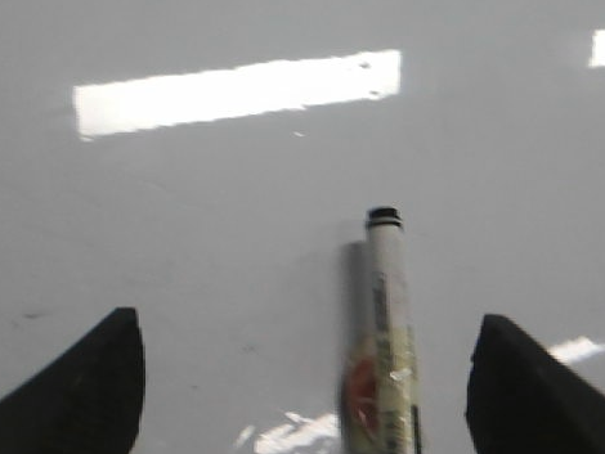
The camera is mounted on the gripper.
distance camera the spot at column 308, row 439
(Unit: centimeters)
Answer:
24.7 cm
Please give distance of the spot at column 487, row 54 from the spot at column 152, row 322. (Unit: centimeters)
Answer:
21.5 cm
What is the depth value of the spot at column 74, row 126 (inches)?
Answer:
9.9 in
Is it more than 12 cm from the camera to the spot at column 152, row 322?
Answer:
yes
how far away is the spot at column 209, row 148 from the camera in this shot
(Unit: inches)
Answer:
10.5 in
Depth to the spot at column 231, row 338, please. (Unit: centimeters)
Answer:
24.8 cm
